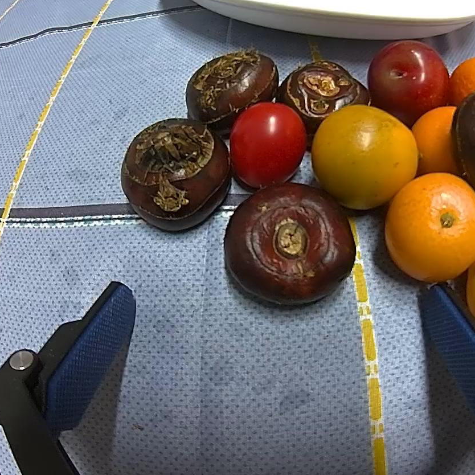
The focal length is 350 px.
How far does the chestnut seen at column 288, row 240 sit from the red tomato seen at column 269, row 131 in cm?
roughly 3.9 centimetres
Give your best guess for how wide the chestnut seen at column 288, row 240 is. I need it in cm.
roughly 3.9 centimetres
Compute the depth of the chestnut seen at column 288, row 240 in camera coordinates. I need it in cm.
roughly 10.4 centimetres
